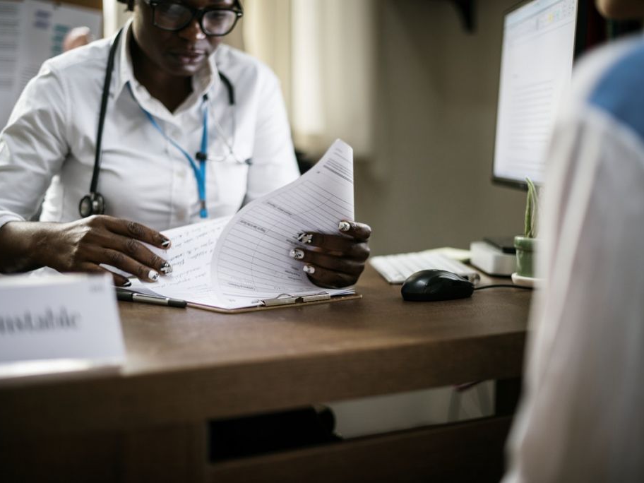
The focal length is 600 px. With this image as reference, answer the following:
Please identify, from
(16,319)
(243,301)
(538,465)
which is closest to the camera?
(538,465)

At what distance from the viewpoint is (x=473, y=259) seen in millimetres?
1096

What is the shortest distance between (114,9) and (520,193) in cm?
128

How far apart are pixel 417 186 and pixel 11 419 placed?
5.69ft

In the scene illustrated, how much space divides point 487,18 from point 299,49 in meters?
0.60

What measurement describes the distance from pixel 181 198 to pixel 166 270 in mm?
385

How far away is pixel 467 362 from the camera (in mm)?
641

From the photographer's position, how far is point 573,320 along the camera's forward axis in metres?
0.41

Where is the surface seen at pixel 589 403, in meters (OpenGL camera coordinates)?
(0.18, -0.11, -0.41)

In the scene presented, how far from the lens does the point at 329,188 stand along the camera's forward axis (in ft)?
2.59

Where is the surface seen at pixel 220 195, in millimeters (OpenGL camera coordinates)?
(-211, 96, -1249)

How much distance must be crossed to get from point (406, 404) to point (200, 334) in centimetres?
141

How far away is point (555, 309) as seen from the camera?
423 mm

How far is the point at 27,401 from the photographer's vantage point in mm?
493

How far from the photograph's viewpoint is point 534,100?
3.39 feet

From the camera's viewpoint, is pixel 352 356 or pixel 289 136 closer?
pixel 352 356

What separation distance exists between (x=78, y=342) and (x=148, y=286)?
1.01 ft

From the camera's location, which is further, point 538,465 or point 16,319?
point 16,319

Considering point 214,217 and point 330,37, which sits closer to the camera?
point 214,217

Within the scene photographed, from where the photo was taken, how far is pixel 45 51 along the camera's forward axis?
5.36ft

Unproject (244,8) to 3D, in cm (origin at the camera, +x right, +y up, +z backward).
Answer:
(-25, 74, -191)

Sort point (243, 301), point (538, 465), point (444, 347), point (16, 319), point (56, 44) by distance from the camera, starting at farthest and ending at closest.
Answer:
1. point (56, 44)
2. point (243, 301)
3. point (444, 347)
4. point (16, 319)
5. point (538, 465)

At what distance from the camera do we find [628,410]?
1.34 ft
